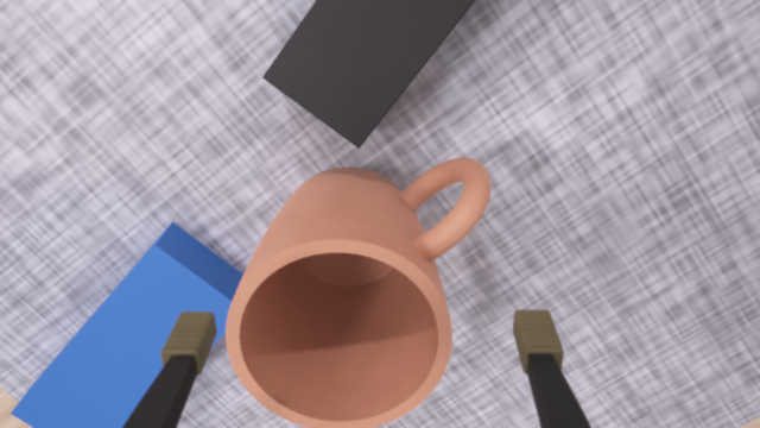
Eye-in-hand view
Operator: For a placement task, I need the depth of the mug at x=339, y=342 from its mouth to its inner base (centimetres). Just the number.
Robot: 9
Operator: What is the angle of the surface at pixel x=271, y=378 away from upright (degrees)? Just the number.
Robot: 0
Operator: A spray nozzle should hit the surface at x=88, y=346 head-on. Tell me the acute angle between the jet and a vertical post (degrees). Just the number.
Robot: 0
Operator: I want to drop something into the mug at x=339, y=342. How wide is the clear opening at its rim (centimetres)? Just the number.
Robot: 7
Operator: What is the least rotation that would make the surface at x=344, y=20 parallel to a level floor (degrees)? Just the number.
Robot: 0
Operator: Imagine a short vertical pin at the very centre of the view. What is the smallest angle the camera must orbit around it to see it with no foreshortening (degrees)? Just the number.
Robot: 67
